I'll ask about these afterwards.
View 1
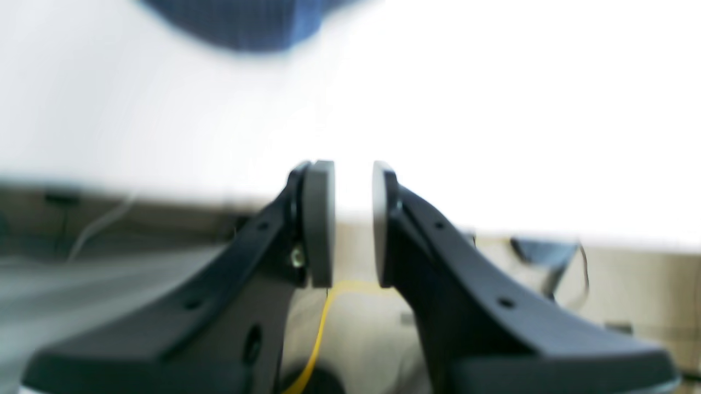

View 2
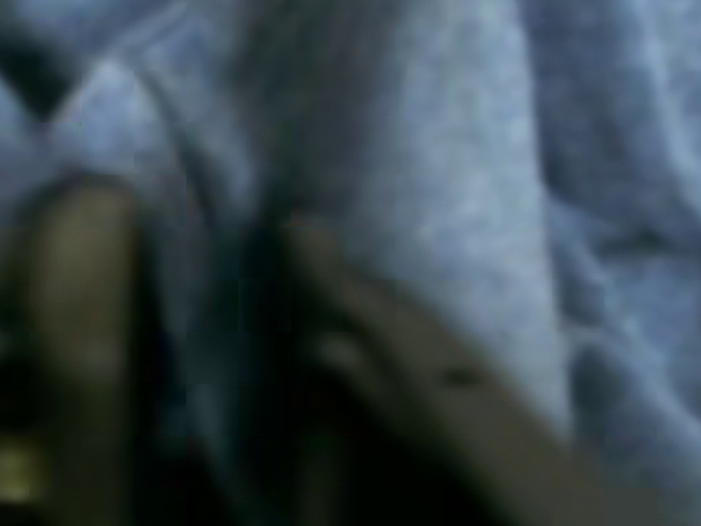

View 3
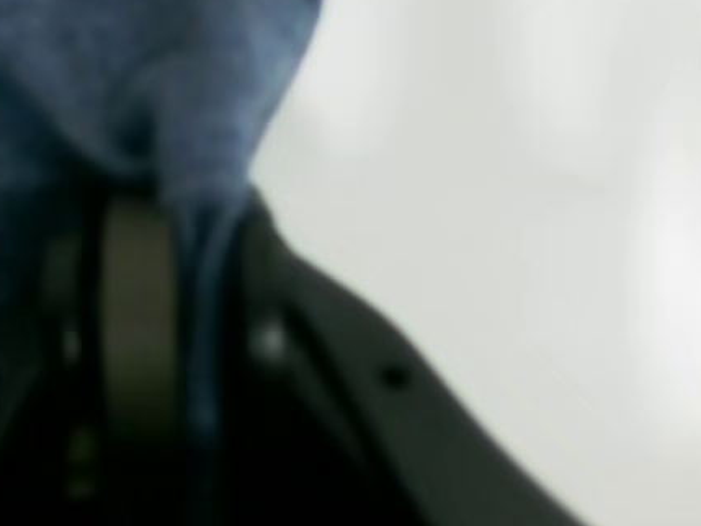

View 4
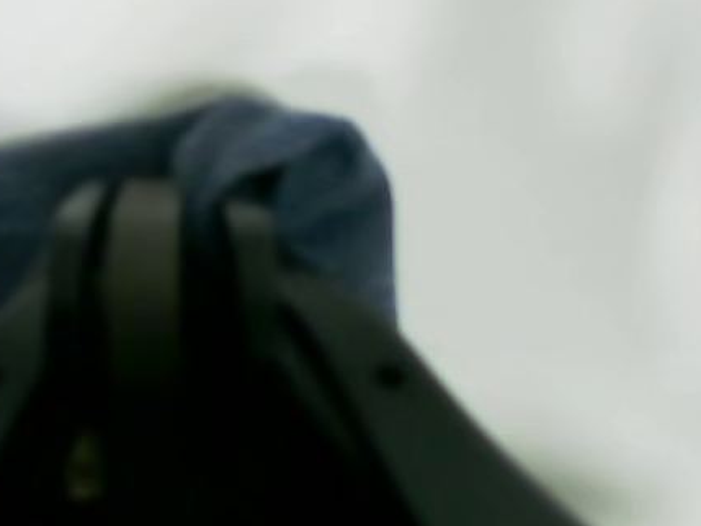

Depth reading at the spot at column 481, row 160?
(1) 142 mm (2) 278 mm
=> (1) 142 mm
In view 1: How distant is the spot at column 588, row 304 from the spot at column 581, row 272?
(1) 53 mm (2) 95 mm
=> (2) 95 mm
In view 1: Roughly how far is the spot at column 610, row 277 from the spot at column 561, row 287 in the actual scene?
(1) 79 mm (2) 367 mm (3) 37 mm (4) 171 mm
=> (4) 171 mm
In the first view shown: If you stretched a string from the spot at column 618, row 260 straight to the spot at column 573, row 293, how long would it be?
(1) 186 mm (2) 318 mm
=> (1) 186 mm
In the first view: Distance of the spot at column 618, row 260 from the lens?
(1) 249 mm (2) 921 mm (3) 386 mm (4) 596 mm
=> (2) 921 mm
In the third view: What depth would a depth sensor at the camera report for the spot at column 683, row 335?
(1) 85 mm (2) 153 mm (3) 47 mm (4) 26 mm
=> (2) 153 mm
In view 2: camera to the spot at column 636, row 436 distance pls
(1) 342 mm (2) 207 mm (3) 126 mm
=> (3) 126 mm
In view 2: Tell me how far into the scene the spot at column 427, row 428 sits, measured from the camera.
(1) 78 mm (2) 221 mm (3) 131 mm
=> (1) 78 mm
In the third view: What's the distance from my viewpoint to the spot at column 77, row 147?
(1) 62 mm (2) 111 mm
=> (2) 111 mm
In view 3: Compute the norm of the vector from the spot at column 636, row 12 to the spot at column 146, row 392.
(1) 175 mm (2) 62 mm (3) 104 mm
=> (3) 104 mm
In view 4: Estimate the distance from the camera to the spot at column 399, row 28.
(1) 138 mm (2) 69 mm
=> (1) 138 mm
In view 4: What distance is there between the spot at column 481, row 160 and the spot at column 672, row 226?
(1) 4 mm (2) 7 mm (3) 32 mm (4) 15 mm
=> (3) 32 mm
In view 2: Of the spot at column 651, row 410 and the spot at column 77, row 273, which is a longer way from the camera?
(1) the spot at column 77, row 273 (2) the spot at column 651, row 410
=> (2) the spot at column 651, row 410
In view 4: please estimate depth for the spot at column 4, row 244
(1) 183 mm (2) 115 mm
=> (2) 115 mm
